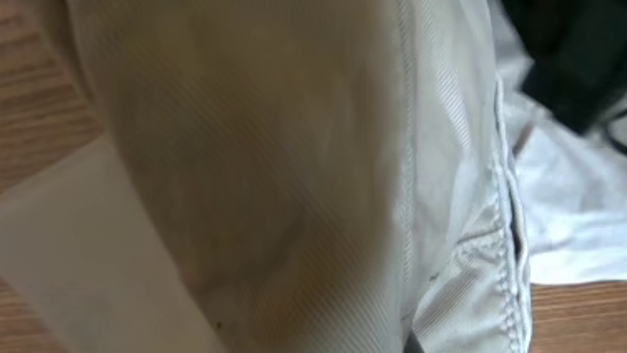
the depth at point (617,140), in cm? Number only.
27.5
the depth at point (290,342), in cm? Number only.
7.0
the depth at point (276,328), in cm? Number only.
7.3
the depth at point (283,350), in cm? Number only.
7.0
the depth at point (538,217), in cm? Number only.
27.4
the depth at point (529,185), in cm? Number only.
26.8
